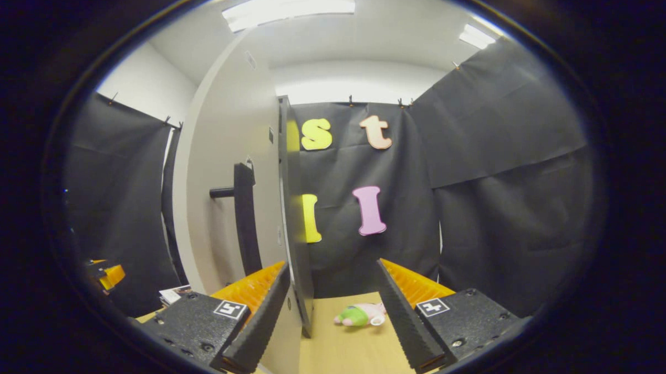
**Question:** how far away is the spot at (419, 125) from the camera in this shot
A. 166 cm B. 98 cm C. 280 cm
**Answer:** B

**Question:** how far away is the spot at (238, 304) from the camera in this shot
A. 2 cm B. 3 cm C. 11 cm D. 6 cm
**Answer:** D

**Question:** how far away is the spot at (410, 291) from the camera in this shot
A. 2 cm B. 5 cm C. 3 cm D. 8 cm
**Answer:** D

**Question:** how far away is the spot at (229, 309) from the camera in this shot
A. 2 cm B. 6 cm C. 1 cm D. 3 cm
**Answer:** B

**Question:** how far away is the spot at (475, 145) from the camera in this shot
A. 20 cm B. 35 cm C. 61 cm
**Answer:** C

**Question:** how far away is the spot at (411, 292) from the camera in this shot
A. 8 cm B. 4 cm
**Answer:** A

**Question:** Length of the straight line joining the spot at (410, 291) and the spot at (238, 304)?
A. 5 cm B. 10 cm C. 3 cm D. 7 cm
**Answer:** B

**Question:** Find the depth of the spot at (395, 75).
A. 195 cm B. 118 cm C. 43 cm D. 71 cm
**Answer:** B

